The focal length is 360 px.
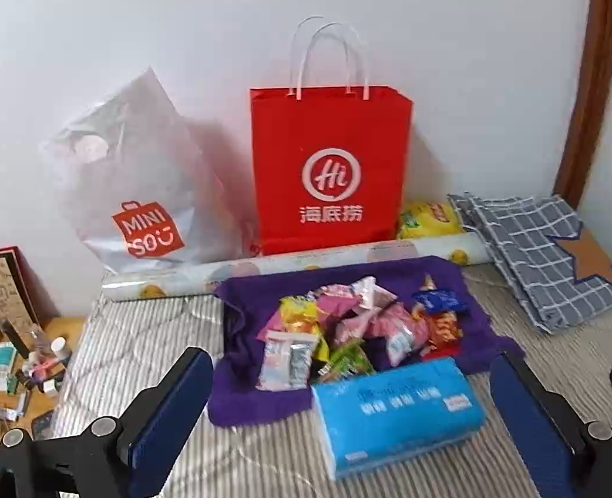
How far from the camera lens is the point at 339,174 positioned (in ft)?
1.73

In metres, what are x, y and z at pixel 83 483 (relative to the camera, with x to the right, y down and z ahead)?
(-0.047, 0.046, 0.051)

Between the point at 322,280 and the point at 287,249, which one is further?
the point at 287,249

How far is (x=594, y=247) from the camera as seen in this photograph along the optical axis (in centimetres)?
54.1

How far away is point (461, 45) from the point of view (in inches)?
20.58

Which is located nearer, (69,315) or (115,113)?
(115,113)

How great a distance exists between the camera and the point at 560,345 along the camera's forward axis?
0.42m

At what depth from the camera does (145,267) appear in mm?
525

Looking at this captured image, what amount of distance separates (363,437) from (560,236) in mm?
565

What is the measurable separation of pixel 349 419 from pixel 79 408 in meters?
0.34

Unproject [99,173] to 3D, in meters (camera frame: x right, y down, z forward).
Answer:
(-0.274, -0.098, 0.414)

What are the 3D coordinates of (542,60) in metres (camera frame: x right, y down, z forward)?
(0.458, -0.385, 0.538)

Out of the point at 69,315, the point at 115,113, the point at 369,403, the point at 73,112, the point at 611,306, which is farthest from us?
the point at 69,315

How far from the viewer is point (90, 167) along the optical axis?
0.41 meters

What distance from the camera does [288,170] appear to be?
20.42 inches

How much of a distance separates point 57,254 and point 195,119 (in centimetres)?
43.2

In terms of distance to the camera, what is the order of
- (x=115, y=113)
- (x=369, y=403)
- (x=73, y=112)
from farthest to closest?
(x=73, y=112)
(x=115, y=113)
(x=369, y=403)

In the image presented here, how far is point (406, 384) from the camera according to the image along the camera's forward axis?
0.33m

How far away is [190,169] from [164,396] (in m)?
0.43

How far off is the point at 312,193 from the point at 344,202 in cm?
5.2

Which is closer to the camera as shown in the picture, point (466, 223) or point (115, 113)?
point (115, 113)

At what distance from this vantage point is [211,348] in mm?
455

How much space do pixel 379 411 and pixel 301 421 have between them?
100 millimetres
